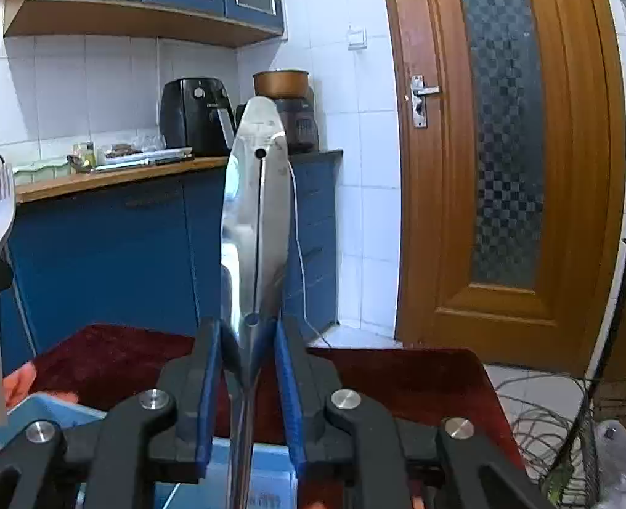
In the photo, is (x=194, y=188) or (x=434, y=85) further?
(x=434, y=85)

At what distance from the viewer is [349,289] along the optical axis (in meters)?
1.671

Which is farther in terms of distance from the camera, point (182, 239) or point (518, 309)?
point (518, 309)

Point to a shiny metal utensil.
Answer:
(252, 224)

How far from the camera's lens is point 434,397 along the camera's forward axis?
0.366m

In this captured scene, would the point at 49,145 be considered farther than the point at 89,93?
No

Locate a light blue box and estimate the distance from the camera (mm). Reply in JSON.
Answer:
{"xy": [280, 489], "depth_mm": 189}

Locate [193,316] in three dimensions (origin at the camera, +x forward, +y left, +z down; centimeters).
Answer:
(99.8, 32.5, 17.4)

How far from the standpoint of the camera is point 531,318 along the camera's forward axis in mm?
1209

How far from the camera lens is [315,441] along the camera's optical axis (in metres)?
0.074

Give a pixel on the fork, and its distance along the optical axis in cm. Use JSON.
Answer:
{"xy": [1, 212], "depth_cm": 16.8}

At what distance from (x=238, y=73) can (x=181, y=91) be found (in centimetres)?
65.7

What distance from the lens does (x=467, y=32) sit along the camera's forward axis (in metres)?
1.038

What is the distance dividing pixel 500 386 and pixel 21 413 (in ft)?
4.629

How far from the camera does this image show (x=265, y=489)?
0.625 ft

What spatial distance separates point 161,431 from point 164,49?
62.51 inches

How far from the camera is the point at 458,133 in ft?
3.821

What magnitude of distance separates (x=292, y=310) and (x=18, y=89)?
49.59 inches

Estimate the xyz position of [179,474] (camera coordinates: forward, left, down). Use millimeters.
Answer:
(64, 25, 45)

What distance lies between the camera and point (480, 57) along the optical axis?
1.050 meters
